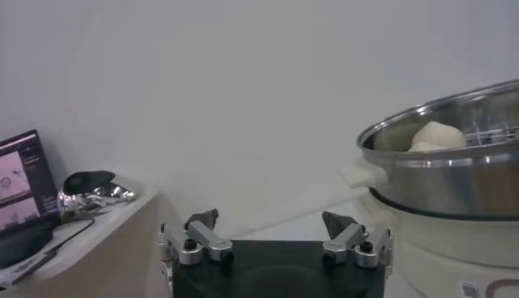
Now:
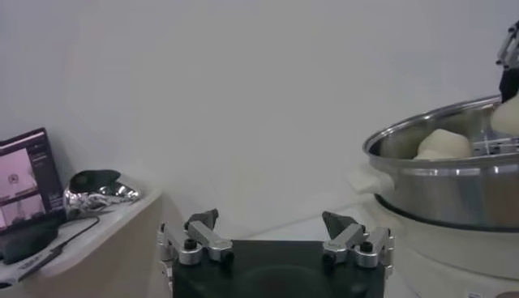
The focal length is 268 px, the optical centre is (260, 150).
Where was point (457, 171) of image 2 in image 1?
[450, 162]
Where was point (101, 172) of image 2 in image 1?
[96, 173]
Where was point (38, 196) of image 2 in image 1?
[31, 199]
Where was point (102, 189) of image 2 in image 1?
[97, 190]
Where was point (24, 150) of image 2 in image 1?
[16, 153]
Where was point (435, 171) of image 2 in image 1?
[429, 162]
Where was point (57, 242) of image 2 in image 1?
[51, 245]
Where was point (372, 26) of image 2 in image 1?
[364, 20]
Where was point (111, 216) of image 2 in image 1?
[106, 217]
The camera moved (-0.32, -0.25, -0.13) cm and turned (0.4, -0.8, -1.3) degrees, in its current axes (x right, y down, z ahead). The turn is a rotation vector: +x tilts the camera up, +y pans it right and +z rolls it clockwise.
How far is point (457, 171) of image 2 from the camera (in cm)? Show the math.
Same point in image 1: (450, 162)
Lens distortion: small
Corrected for the turn = (450, 162) rotated by (-0.4, 0.8, 1.3) degrees = (455, 168)
Parallax in y = 168 - 171 = -3 px, too small to triangulate
Estimated depth ≈ 25.1 cm
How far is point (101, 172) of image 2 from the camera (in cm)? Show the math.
Same point in image 1: (96, 173)
Lens distortion: small
Corrected for the turn = (96, 173) rotated by (-0.4, 0.8, 1.3) degrees = (101, 171)
Parallax in y = 171 - 172 = -1 px, too small to triangulate
Estimated depth ≈ 67.5 cm
